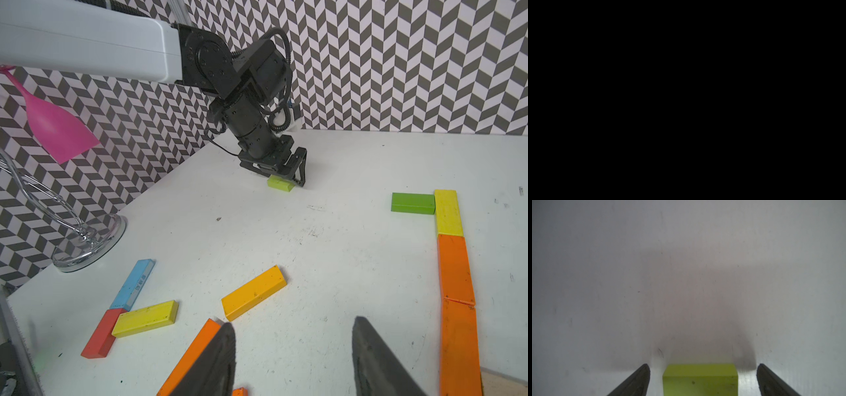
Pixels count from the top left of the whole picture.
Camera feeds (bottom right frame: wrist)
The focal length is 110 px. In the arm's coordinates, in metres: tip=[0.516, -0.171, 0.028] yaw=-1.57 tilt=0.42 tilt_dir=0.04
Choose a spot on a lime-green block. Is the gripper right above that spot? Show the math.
Lime-green block: at (700, 379)
Where the gripper would land: (697, 366)
Gap right in the image ≈ 0.003 m
Gap up in the image ≈ -0.004 m
Image right, in the arm's axes = (cos(yaw), sin(yaw)) = (cos(-1.57), sin(-1.57)) = (0.001, -1.000)
Image up, in the arm's axes = (-sin(yaw), cos(yaw)) = (1.000, 0.001)
Move = gap right × image right + gap up × image up = 0.003 × (0.001, -1.000) + (-0.004) × (1.000, 0.001) = (-0.004, -0.003) m
New position = tip + move = (0.516, -0.171) + (-0.004, -0.003) = (0.512, -0.174) m
Length of the move = √((-0.004)² + (-0.003)²) = 0.005 m
Lined up (within 0.02 m)? 0.005 < 0.02, so yes
